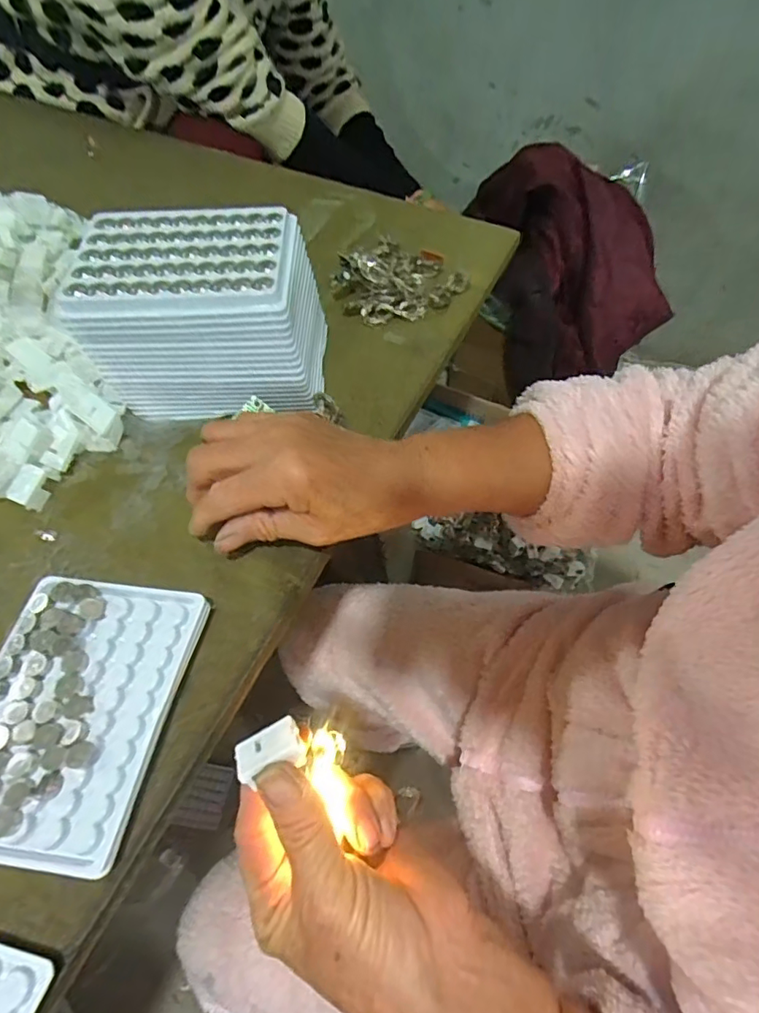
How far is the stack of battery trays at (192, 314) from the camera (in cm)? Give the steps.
Opposite edges: (55, 314), (324, 314)
Actual span ≈ 18.0 cm
Span in pixels = 324 - 55 = 269 px
Focal length ≈ 520 px
Distance from the camera = focal length · actual span / span in pixels = 520 · 18.0 / 269 = 34.8 cm
